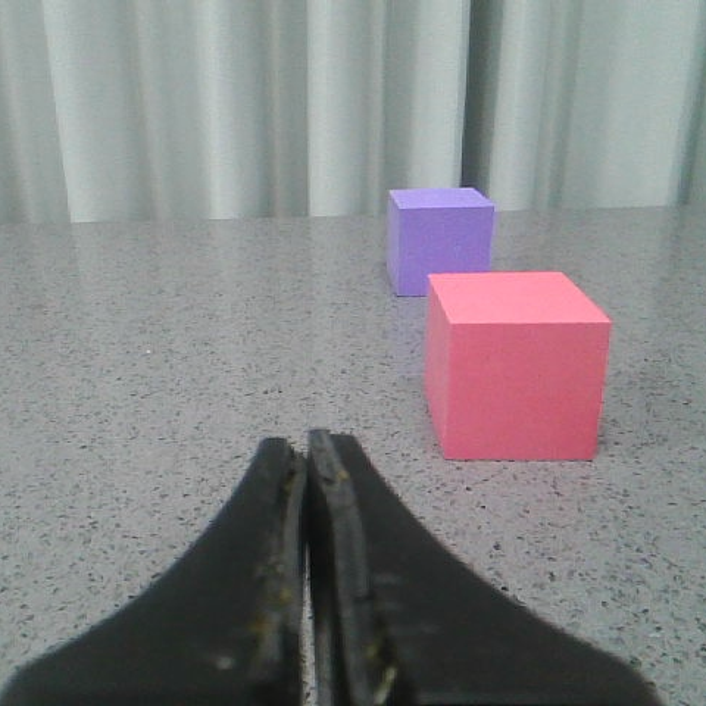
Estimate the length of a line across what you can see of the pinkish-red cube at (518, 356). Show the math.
Physical size ≈ 8.2 cm
Opposite edges: (518, 272), (518, 459)
Apparent size = 459 − 272 = 187 px
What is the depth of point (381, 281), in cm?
51.3
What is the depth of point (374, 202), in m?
0.727
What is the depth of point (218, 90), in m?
0.660
